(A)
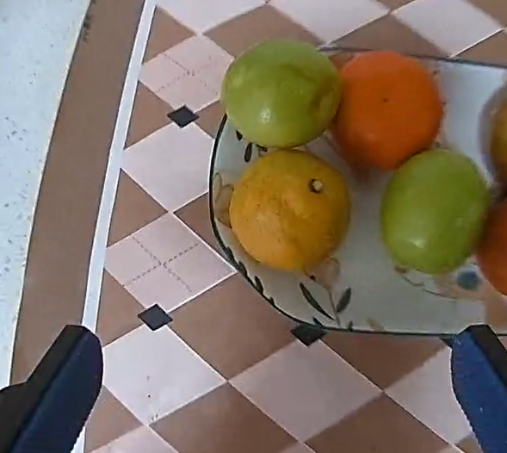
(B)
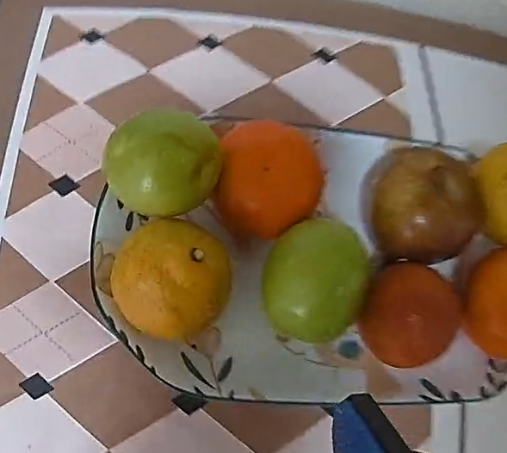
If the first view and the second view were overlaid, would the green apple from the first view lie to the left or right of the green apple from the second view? Right.
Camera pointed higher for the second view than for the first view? Yes.
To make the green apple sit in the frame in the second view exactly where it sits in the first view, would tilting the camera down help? Yes.
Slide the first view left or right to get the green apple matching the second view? Left.
